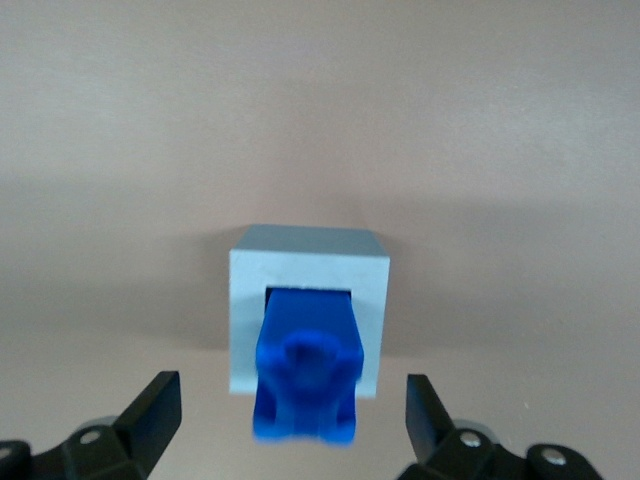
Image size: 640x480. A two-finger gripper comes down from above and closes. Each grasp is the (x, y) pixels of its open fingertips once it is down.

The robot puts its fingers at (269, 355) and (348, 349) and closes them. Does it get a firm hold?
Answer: No

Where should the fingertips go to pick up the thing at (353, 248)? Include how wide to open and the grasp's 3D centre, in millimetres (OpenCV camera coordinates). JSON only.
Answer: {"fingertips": [[219, 374], [396, 356]], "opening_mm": 87, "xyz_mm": [-8, 62, 189]}

